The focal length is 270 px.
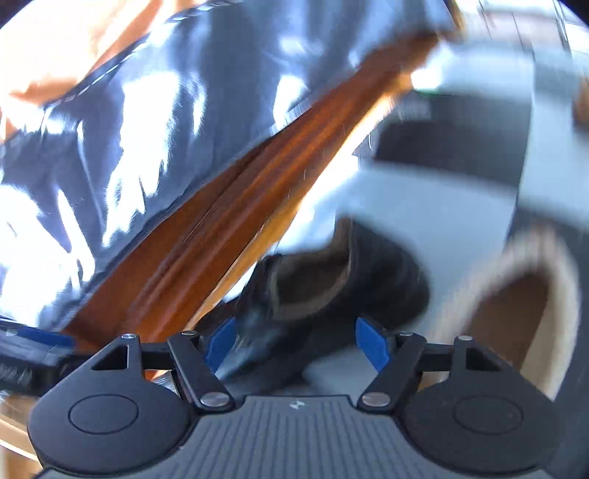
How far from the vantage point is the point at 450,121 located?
35.4 cm

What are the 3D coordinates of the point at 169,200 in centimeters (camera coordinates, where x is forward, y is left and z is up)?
(27.8, 14.1, 6.0)

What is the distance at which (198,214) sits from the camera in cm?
37.7

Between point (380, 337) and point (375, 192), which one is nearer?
point (380, 337)

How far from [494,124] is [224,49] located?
1.316 feet

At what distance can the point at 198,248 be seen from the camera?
1.280ft

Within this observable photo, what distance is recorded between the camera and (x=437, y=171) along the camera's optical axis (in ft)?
1.036

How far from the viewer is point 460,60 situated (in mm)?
450

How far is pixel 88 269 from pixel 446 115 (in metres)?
0.551

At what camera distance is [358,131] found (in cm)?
45.7

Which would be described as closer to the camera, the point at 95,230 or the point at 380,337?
the point at 380,337

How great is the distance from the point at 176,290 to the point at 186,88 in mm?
279

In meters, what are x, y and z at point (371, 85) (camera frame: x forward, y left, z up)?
(0.536, -0.178, 0.395)

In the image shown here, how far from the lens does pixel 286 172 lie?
457 mm

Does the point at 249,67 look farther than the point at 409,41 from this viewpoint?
No

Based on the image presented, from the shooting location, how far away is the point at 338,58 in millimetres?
388

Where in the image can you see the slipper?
[515,317]

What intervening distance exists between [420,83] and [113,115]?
0.569m
